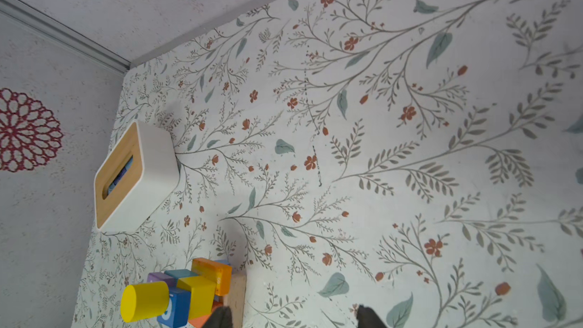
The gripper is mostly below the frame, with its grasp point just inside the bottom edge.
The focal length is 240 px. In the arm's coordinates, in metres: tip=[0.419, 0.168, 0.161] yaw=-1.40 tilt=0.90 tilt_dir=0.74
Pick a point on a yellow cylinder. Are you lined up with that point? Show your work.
Yellow cylinder: at (144, 298)
Going straight down, the gripper lands at: (383, 280)
Gap right in the image ≈ -0.183 m
Gap up in the image ≈ -0.014 m
Image right, in the arm's axes = (cos(yaw), sin(yaw)) = (cos(-1.40), sin(-1.40)) = (0.170, -0.985)
Image up, in the arm's axes = (-sin(yaw), cos(yaw)) = (0.985, 0.170)
Move = gap right × image right + gap up × image up = -0.183 × (0.170, -0.985) + (-0.014) × (0.985, 0.170) = (-0.045, 0.178) m
Goal = tip + move = (0.419, 0.168) + (-0.045, 0.178) = (0.374, 0.346) m
Length of the move = √((-0.045)² + 0.178²) = 0.184 m
Lined up (within 0.02 m)? 0.184 ≥ 0.02, so no
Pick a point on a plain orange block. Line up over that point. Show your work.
Plain orange block: at (212, 270)
Going straight down, the gripper lands at: (383, 280)
Gap right in the image ≈ -0.177 m
Gap up in the image ≈ 0.005 m
Image right, in the arm's axes = (cos(yaw), sin(yaw)) = (cos(-1.40), sin(-1.40)) = (0.170, -0.985)
Image up, in the arm's axes = (-sin(yaw), cos(yaw)) = (0.985, 0.170)
Move = gap right × image right + gap up × image up = -0.177 × (0.170, -0.985) + 0.005 × (0.985, 0.170) = (-0.025, 0.175) m
Goal = tip + move = (0.419, 0.168) + (-0.025, 0.175) = (0.394, 0.343) m
Length of the move = √((-0.025)² + 0.175²) = 0.177 m
Lined up to begin with (within 0.02 m)? 0.177 ≥ 0.02, so no
